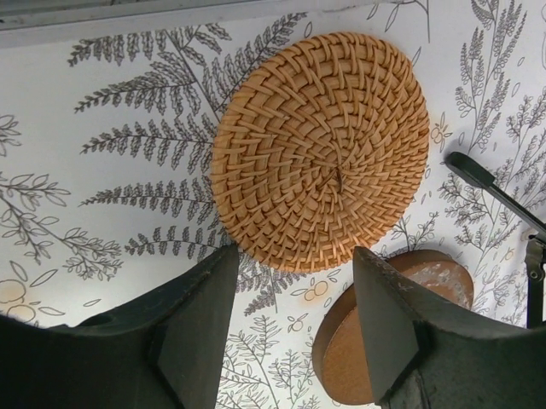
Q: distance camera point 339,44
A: roughly 12.8 cm
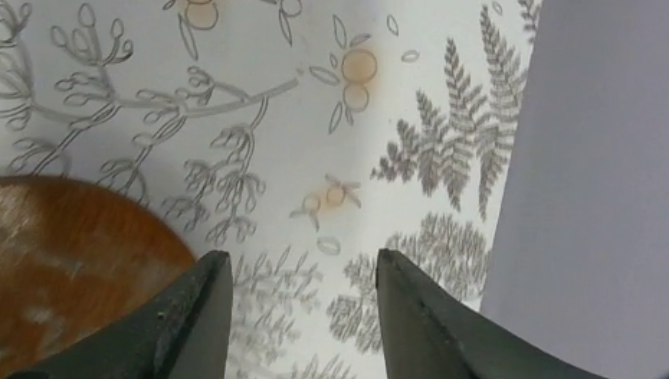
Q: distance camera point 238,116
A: roughly 19.2 cm
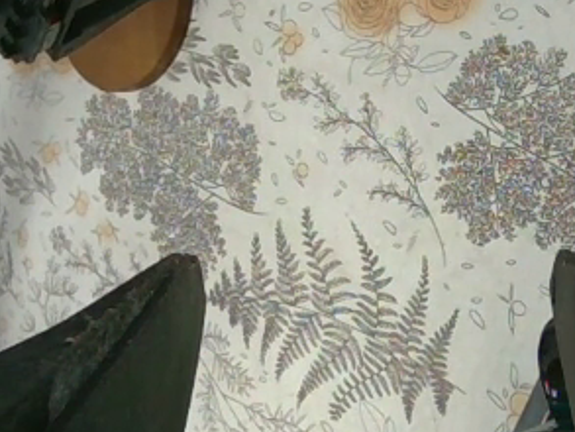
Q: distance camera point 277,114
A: roughly 43.9 cm
